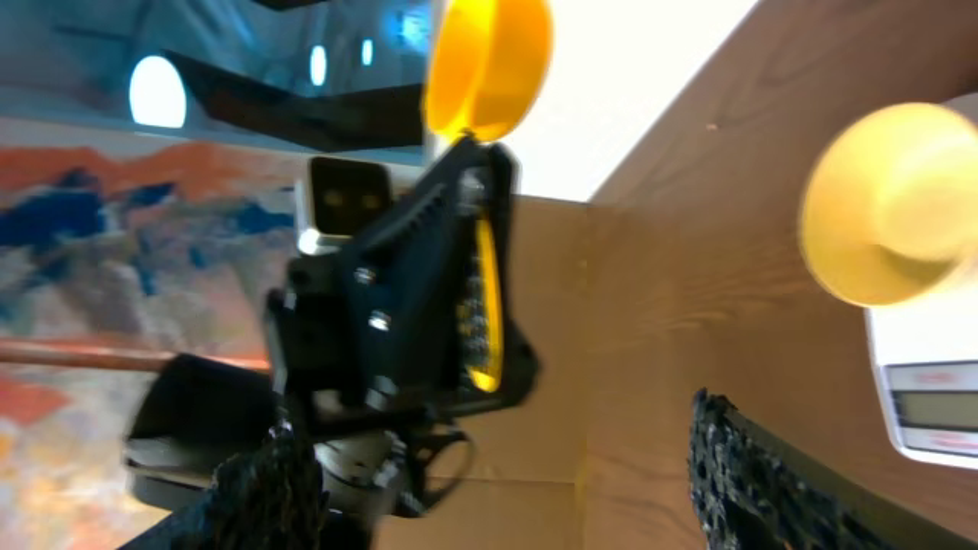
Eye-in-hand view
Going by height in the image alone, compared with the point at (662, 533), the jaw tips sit higher.
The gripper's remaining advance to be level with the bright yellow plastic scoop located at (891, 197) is 9.6 in.
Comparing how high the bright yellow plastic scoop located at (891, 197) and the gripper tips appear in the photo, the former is higher.
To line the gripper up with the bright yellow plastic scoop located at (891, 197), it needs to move 10.5 in to the right.
